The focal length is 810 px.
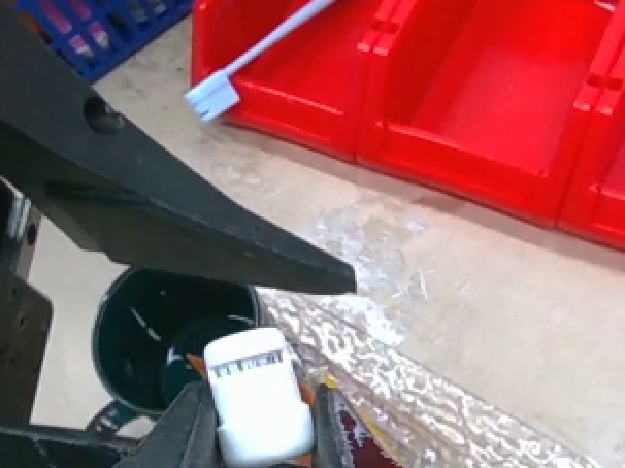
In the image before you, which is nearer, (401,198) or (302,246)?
(302,246)

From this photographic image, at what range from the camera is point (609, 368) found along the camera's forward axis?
1.402ft

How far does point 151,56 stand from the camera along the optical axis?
1.956 feet

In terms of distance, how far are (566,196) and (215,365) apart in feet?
1.117

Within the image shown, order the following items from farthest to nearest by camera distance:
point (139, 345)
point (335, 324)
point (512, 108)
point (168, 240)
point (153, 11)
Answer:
point (153, 11) → point (512, 108) → point (335, 324) → point (139, 345) → point (168, 240)

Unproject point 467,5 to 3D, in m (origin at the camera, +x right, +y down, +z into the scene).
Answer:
(0.098, -0.145, 0.535)

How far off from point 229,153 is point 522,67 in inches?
7.58

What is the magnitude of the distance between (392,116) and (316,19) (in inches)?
5.03

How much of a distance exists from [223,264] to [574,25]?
1.291ft

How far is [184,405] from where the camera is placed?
0.129 metres

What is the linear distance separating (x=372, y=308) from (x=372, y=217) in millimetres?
59

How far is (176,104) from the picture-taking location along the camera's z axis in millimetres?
571

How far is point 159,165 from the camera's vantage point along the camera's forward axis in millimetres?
176

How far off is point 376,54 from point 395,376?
0.176 m

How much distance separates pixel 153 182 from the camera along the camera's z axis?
17.4 cm

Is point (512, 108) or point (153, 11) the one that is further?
point (153, 11)

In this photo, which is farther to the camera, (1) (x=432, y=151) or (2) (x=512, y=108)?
(2) (x=512, y=108)

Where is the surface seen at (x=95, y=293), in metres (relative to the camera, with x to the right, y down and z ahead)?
(-0.140, 0.039, 0.516)

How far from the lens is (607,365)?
428 mm

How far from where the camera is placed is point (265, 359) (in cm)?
12.5

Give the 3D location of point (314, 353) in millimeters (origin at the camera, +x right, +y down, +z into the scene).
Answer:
(1, 69, 465)

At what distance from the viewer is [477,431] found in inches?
16.76

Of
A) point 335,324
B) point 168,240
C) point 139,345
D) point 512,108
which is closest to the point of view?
point 168,240
